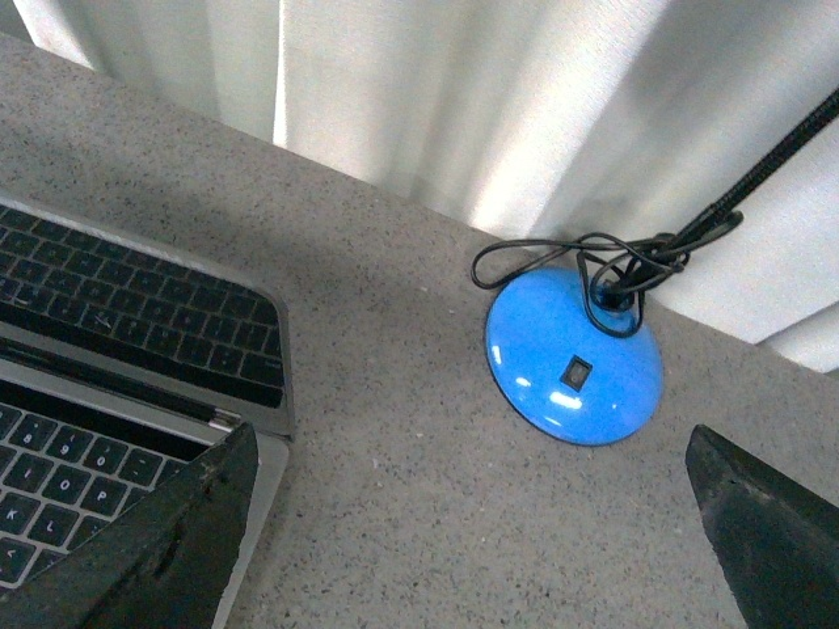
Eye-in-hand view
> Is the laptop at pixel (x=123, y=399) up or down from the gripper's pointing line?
Down.
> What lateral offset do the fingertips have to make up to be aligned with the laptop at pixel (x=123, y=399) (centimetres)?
Left 17.4 cm.
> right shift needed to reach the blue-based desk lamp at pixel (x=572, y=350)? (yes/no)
Yes.
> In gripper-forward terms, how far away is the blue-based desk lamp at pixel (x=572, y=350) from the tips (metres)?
About 0.221 m.
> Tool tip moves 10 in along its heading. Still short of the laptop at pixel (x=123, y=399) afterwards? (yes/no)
No.
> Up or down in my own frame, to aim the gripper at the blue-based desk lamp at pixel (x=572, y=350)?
Down.
